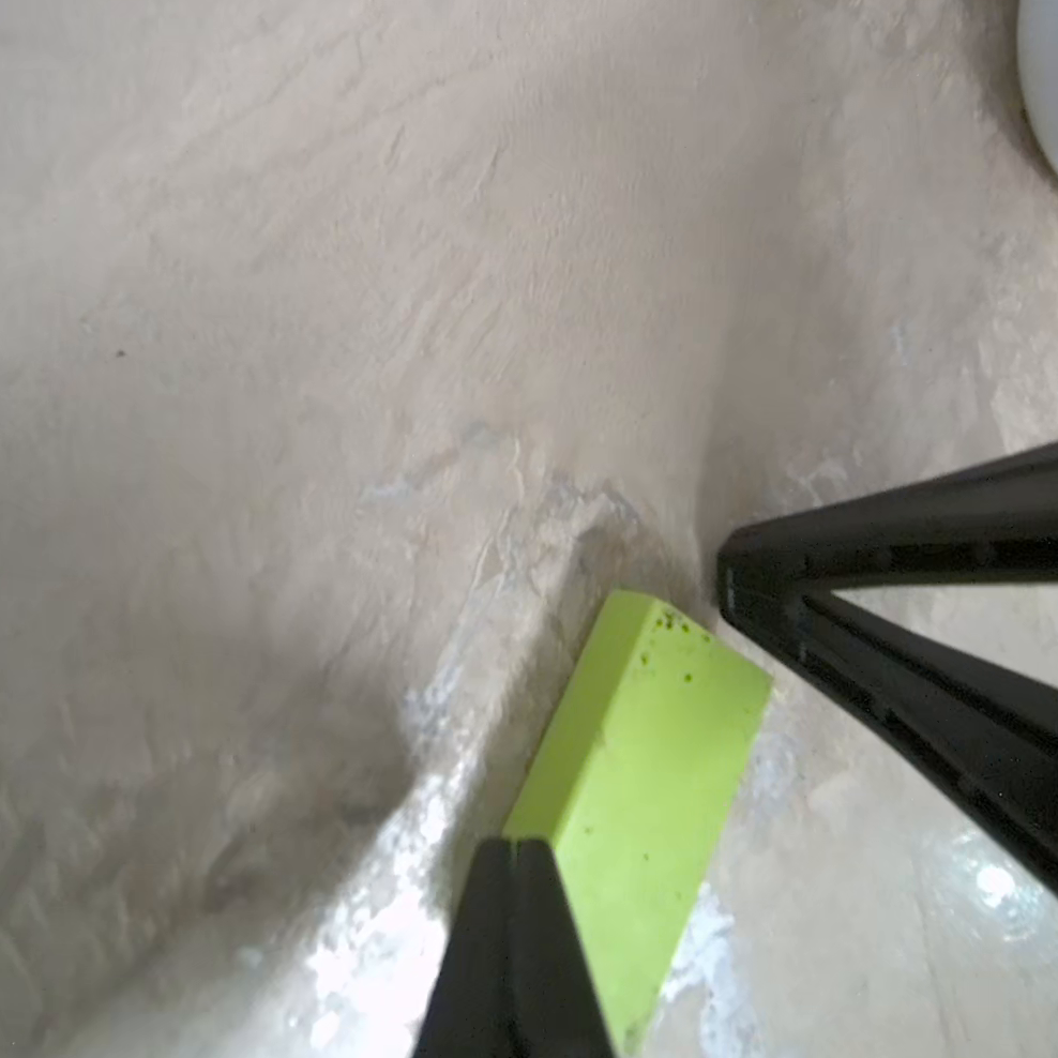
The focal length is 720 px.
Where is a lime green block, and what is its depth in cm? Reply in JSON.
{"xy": [659, 714], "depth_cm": 11.3}
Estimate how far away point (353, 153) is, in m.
0.116
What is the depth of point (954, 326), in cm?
17.7
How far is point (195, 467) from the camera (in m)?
0.102
